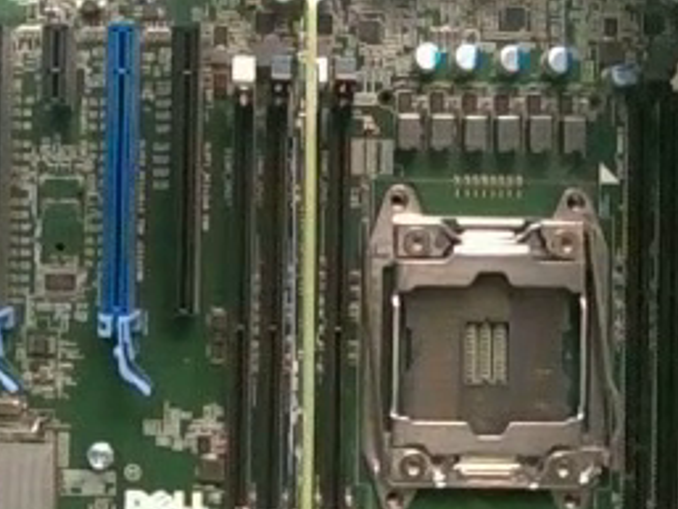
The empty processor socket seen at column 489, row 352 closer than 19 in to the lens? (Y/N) Y
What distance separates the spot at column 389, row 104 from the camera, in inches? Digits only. 13.0
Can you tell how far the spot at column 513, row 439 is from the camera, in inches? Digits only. 13.3
